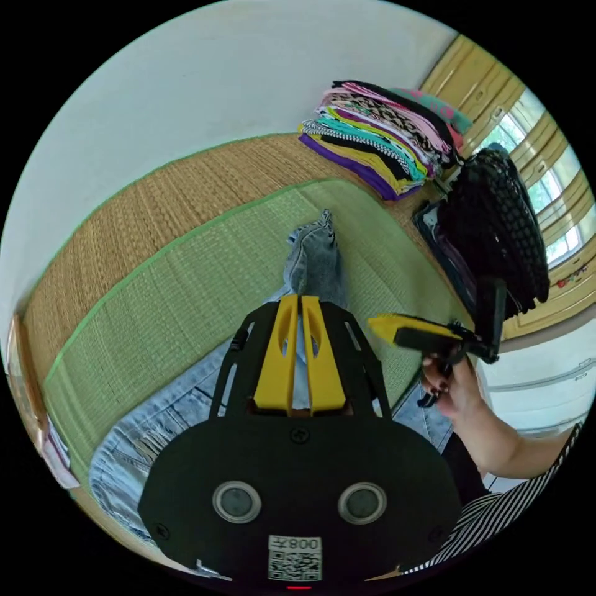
depth to pixel x=210, y=389: 205 mm
estimated 3D distance, pixel x=415, y=194 to pixel x=155, y=208: 834 mm
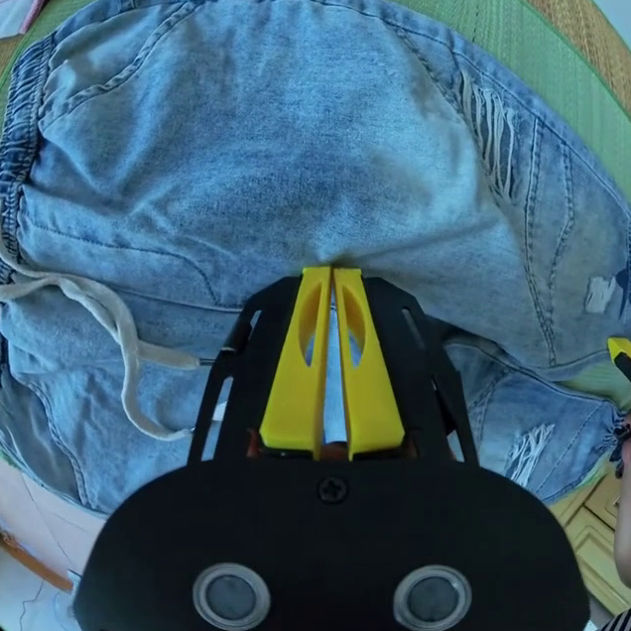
depth to pixel x=511, y=250: 162 mm
estimated 3D distance, pixel x=537, y=386 to pixel x=531, y=307: 131 mm
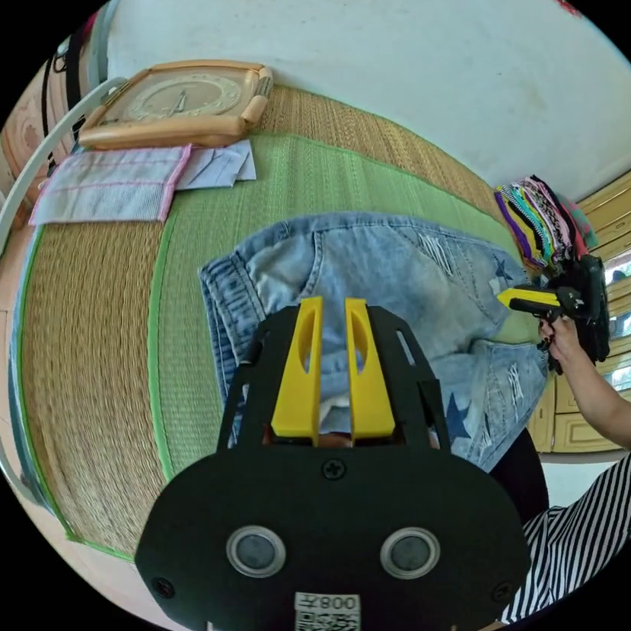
depth to pixel x=482, y=401: 321 mm
estimated 3D distance, pixel x=521, y=277 to pixel x=257, y=434: 913 mm
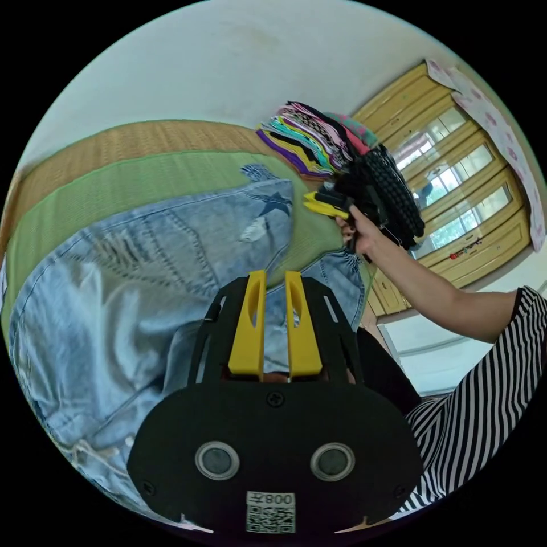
depth to pixel x=174, y=290: 190 mm
estimated 3D distance, pixel x=285, y=186 to pixel x=268, y=260: 315 mm
